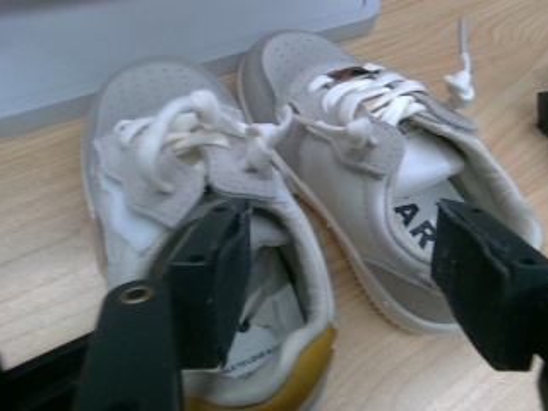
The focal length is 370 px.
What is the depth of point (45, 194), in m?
0.164
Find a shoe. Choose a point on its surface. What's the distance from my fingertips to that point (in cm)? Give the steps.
Where the fingertips would meet: pixel (338, 230), depth ≈ 11.4 cm
Shoe: pixel (381, 149), depth ≈ 12.3 cm
Ahead = object depth - fingertip depth = 12.3 - 11.4 = 0.9 cm
Right of the fingertips ≈ 1.5 cm
Down from the fingertips ≈ -2.6 cm
Straight-line distance = √(ahead² + right² + down²) = √(0.9² + 1.5² + (-2.6)²) = 3.1 cm
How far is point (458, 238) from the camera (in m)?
0.087
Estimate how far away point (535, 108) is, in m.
0.236
